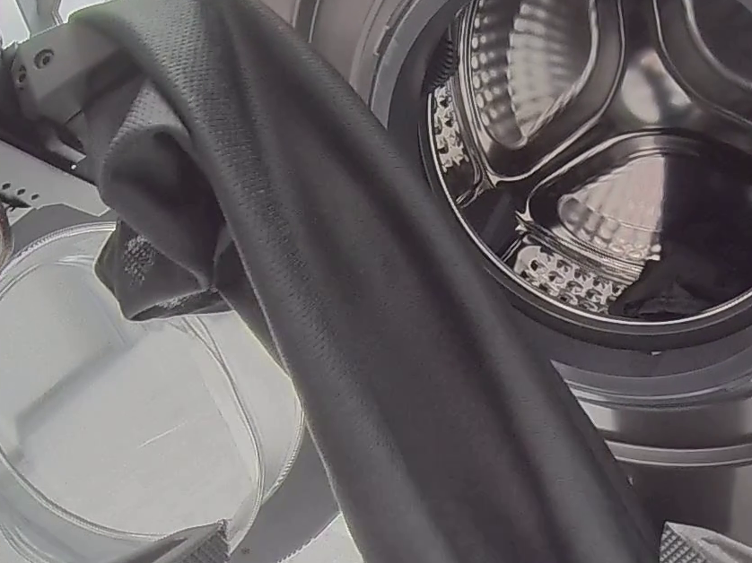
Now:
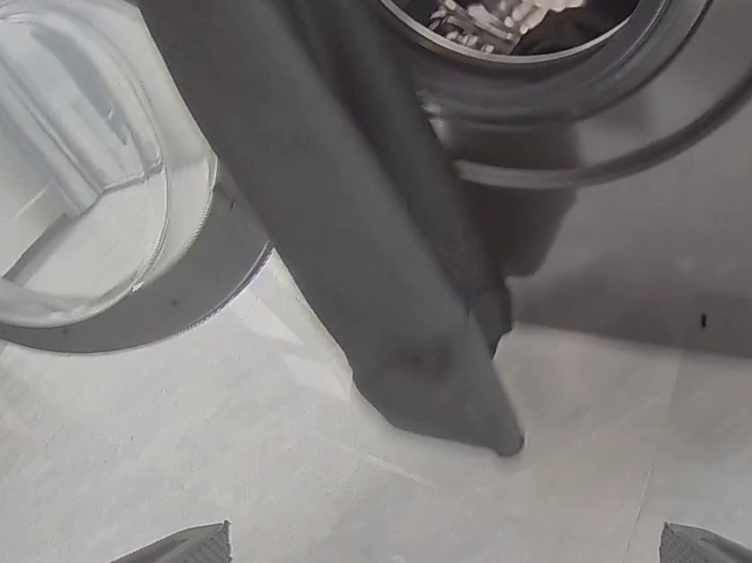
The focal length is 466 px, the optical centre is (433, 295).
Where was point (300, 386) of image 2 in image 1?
out of view
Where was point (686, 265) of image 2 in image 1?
out of view
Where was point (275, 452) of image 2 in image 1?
out of view
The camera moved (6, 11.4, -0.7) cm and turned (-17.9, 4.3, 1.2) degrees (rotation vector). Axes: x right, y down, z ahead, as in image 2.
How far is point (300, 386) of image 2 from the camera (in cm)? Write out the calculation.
In image 1: out of view, so can't triangulate
Depth ≈ 71.0 cm
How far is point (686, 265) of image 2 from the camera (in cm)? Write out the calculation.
In image 1: out of view, so can't triangulate
Depth ≈ 38.3 cm
